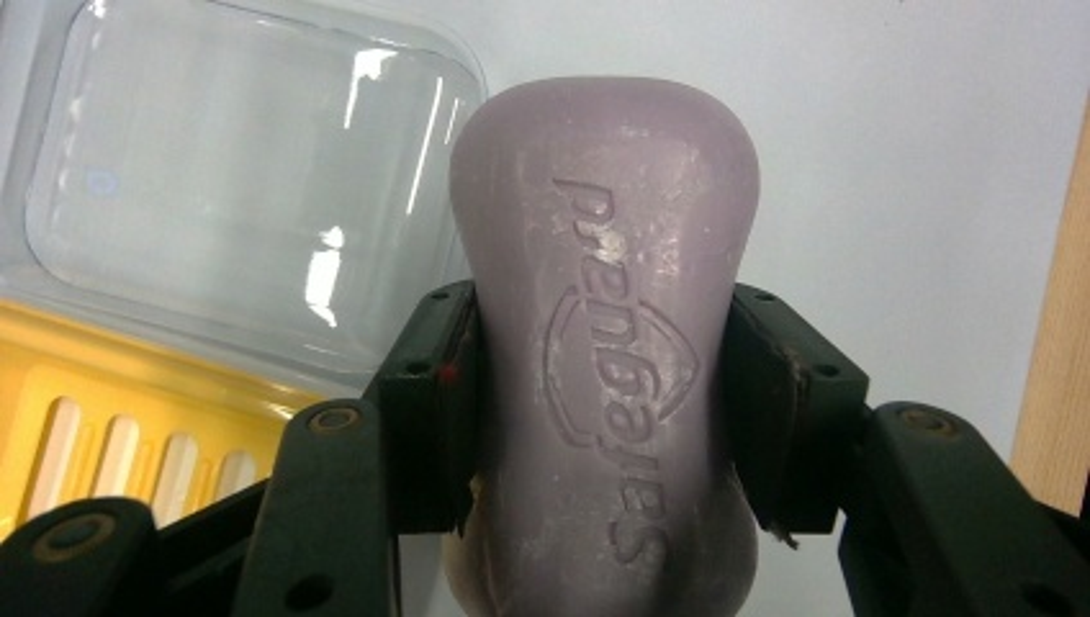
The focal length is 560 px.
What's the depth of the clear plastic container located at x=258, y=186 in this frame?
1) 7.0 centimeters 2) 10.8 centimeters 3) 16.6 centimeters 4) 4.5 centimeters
3) 16.6 centimeters

